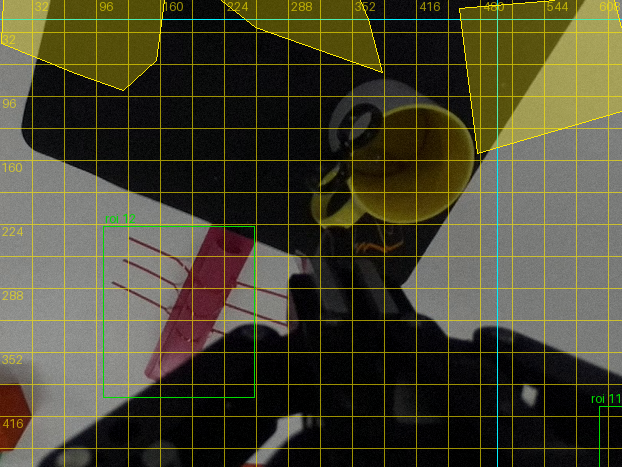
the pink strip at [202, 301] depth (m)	0.486
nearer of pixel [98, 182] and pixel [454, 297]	pixel [98, 182]
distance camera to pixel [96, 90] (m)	0.417
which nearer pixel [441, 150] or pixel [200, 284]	pixel [441, 150]
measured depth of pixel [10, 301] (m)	0.496
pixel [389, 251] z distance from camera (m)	0.494
